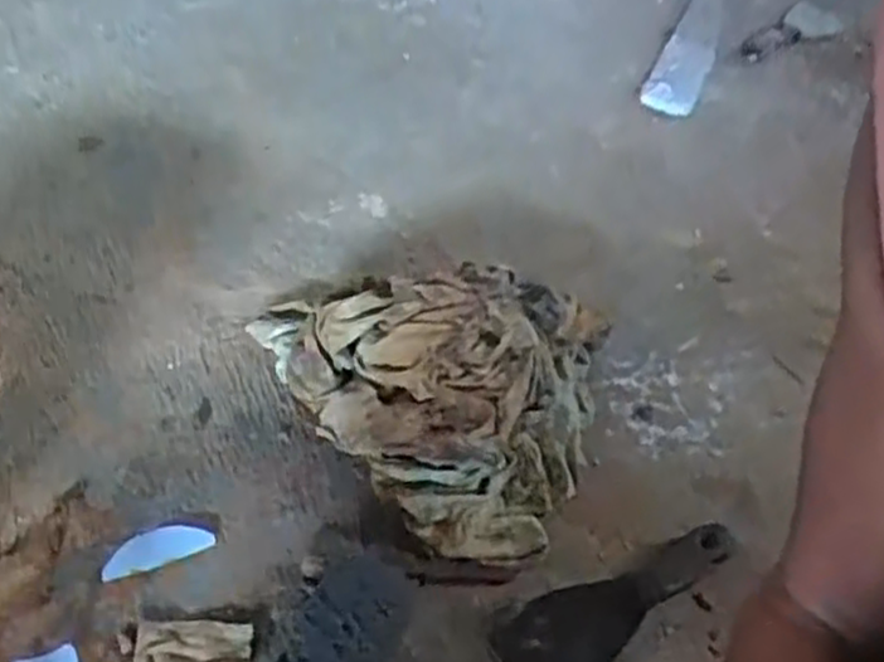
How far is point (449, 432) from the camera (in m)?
0.668
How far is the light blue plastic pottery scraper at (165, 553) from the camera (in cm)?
64.3
